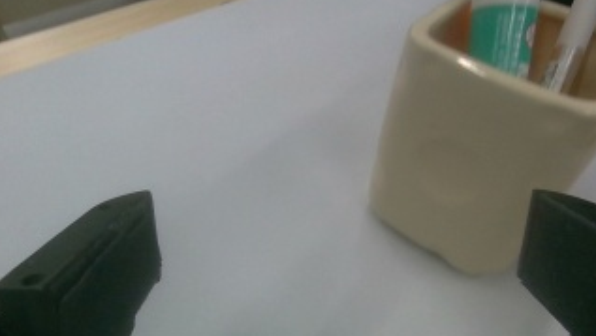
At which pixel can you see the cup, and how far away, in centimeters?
(484, 162), 15.4 centimeters

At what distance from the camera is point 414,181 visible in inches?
7.25

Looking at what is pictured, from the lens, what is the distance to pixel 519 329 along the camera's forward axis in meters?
0.186

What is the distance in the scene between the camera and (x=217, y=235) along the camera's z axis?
0.707ft

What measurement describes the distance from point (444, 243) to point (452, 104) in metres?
0.076

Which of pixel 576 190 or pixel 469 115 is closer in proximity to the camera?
pixel 469 115

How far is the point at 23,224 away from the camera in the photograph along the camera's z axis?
0.701 ft

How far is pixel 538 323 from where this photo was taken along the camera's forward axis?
18.8 centimetres

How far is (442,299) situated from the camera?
195mm

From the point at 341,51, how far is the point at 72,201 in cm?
24.6

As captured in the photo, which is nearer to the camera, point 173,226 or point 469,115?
point 469,115

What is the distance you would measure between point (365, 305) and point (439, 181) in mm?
68

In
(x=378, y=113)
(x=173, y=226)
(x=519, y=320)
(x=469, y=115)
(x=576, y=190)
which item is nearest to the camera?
(x=469, y=115)

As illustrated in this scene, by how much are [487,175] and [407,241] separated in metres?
0.074

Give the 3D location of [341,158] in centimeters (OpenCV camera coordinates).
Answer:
(2.8, -0.6, 26.3)

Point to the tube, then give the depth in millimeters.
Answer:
[508, 14], 161 millimeters

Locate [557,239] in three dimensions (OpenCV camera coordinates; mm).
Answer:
(52, 14, 81)

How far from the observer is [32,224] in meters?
0.214

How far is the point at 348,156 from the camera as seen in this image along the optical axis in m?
0.265
